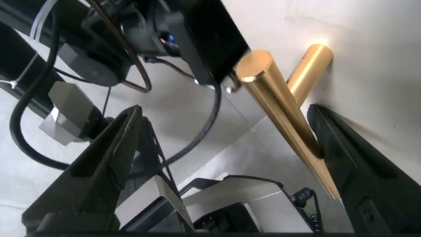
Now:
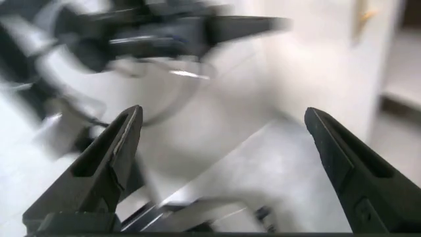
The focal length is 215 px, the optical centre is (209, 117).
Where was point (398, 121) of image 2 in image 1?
out of view
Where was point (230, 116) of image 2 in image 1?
[240, 95]
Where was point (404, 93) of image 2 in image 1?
out of view
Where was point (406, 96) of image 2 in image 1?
out of view
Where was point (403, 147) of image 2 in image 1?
out of view
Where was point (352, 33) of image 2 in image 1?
out of view
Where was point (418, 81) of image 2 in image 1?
out of view
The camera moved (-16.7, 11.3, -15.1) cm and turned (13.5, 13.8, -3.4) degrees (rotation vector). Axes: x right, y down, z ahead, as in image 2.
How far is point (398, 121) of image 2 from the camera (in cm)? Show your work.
Same point in image 1: out of view, so can't triangulate
Depth ≈ 69.4 cm
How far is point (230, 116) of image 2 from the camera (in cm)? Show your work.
Same point in image 1: (240, 95)
Lens distortion: small
Corrected for the turn = (240, 95) rotated by (-13.5, -13.8, 3.4) degrees = (187, 146)
Parallax in x = 187 - 230 = -43 px
Pixels from centre = 187 - 209 = -22 px
Depth = (focal length × move right - pixels from centre × move ahead) / parallax = (215 × (-16.7) - (-22) × (-15.1)) / (-43) = (-3590.5 - 332.2) / (-43) = -3922.7 / (-43) = 91.2 cm
